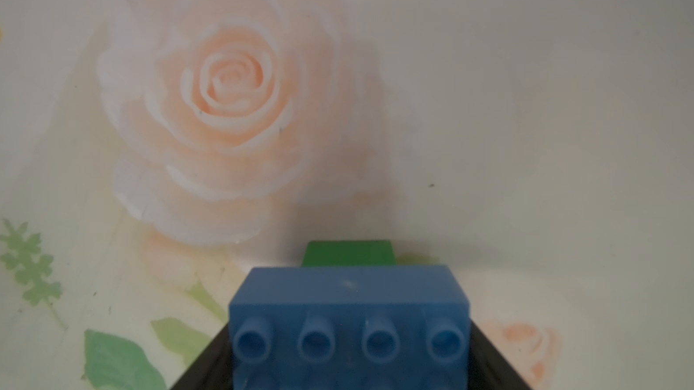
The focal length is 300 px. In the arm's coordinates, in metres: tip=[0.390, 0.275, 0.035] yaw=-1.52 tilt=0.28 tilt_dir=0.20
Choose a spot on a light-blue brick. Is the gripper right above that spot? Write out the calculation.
Light-blue brick: at (349, 319)
Going straight down, the gripper lands at: (350, 325)
Offset right in the image ~ 0.000 m
Offset up in the image ~ 0.016 m
Image right, in the arm's axes = (cos(yaw), sin(yaw)) = (cos(-1.52), sin(-1.52)) = (0.051, -0.999)
Image up, in the arm's axes = (-sin(yaw), cos(yaw)) = (0.999, 0.051)
Move = offset right * image right + offset up * image up = 0.000 * (0.051, -0.999) + 0.016 * (0.999, 0.051) = (0.016, 0.001) m
Goal = tip + move = (0.390, 0.275) + (0.016, 0.001) = (0.406, 0.276) m
Length of the move = sqrt(0.016**2 + 0.001**2) = 0.016 m
Lined up (within 0.02 m)? 0.016 < 0.02, so yes
